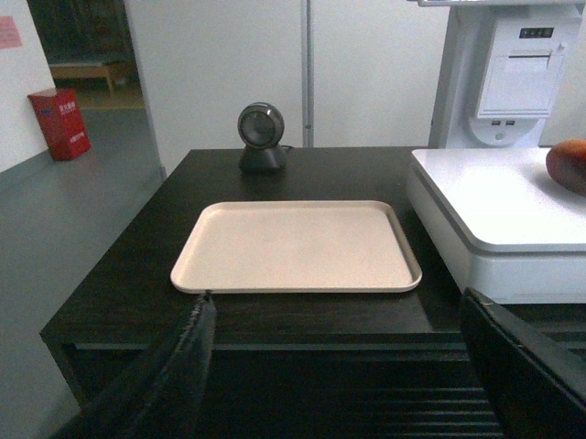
What is the remaining forward travel for the fingers to reach the beige tray at x=271, y=246? Measure in inches. -> Estimated 13.8 in.
What is the remaining forward travel for the fingers to reach the scale at x=515, y=258? Measure in inches. -> Estimated 8.4 in.
side-to-side offset of the beige tray at x=271, y=246 from fingertips
Measure in inches. -> My estimate is 2.0 in left.
